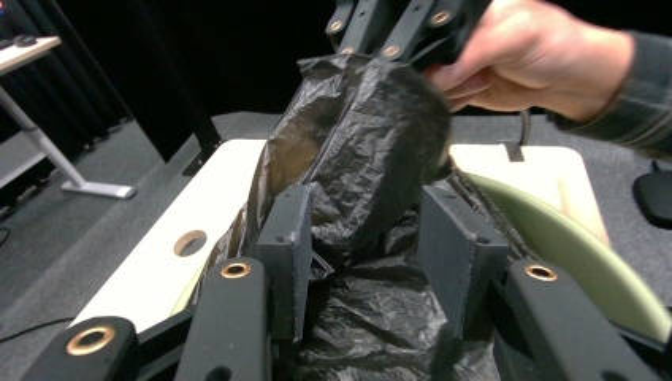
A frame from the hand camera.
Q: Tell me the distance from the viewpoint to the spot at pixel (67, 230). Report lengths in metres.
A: 1.657 m
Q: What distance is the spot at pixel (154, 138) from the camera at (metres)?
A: 1.519 m
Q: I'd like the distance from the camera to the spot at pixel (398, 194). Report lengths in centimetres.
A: 13.7 cm
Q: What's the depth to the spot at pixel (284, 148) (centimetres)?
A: 13.8 cm
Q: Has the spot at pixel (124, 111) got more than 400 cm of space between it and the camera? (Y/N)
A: N
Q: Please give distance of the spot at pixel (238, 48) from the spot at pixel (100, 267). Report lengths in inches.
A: 43.2 in
